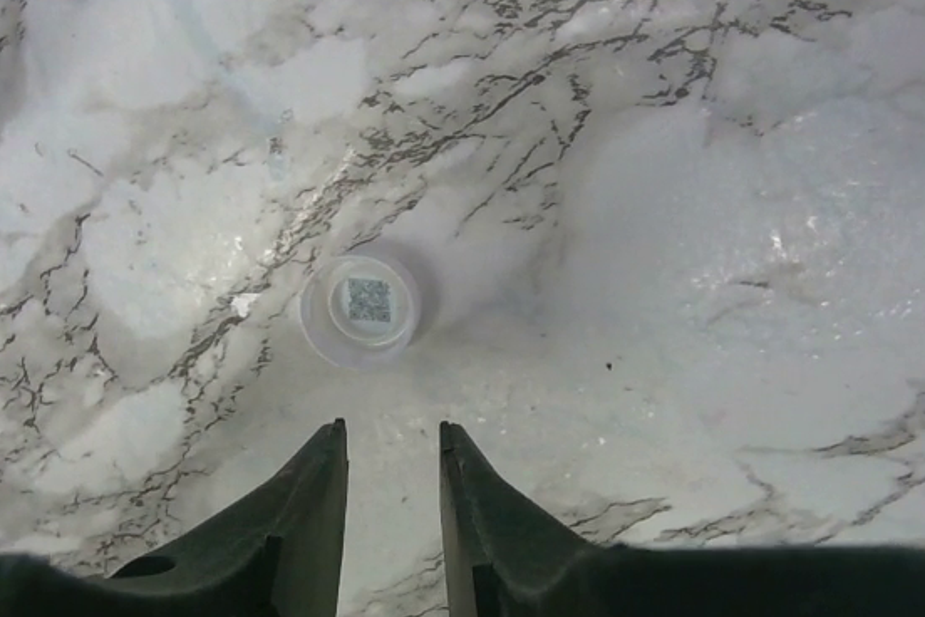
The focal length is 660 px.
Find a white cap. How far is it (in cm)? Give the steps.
Pixel: (362, 299)
Opposite edges: (343, 257), (378, 362)
Apparent size = √((378 - 343)² + (362 - 257)²) = 111 px
Actual size ≈ 3.0 cm
Depth = focal length × actual size / apparent size = 660 × 3.0 / 111 = 17.8 cm
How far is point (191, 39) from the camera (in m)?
0.16
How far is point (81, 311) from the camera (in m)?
0.20
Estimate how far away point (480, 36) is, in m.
0.15
